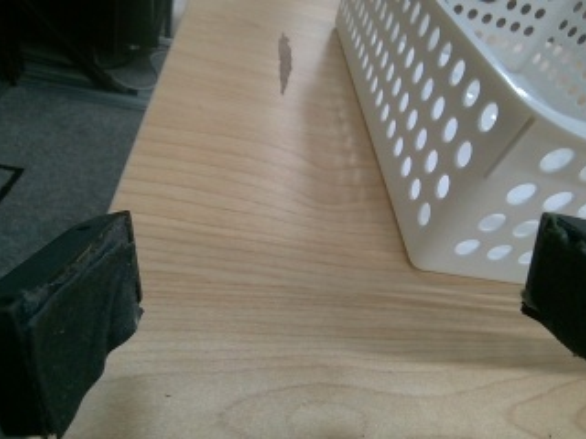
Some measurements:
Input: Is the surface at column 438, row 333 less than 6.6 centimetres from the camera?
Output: No
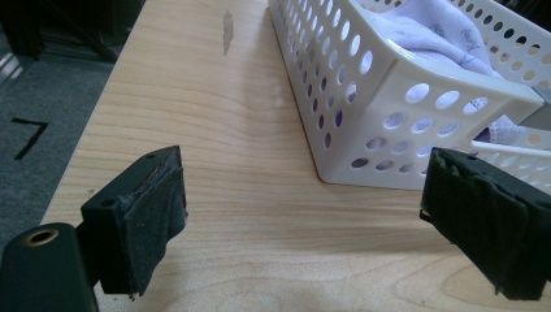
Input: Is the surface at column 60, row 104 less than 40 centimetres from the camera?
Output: No
